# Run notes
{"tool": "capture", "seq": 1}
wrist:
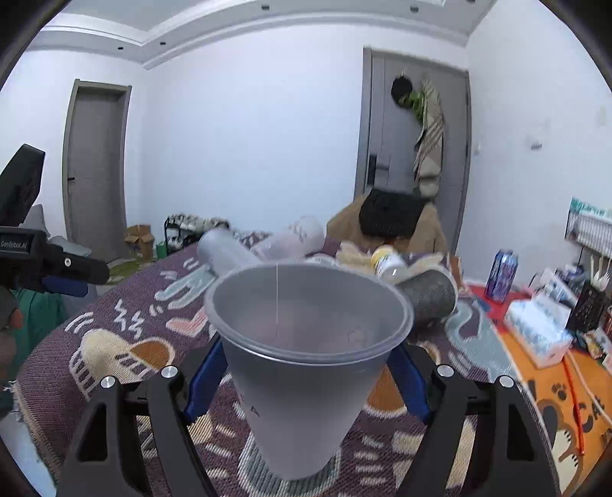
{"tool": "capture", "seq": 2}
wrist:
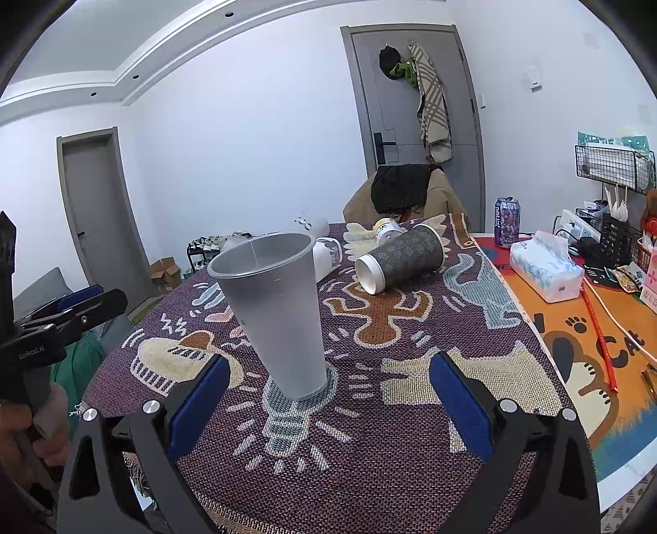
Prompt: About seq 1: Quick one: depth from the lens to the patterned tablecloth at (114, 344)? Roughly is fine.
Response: ~0.2 meters

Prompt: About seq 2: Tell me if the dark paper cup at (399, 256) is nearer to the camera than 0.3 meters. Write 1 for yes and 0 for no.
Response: 0

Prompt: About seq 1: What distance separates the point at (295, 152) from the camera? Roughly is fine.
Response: ~1.7 meters

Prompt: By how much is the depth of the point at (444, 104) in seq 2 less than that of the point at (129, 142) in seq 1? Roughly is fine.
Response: 0.6 meters

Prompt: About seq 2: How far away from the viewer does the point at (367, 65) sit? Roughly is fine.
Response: ~1.3 meters

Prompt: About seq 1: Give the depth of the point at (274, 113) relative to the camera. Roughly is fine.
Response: ~1.6 meters

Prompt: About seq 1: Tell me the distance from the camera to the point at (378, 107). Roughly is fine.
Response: ~1.4 meters

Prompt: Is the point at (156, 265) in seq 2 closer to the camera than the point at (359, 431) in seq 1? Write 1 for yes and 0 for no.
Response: 0

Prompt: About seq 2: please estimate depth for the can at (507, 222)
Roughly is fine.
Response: ~0.4 meters

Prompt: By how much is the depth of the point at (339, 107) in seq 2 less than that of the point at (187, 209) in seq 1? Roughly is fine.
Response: 0.5 meters

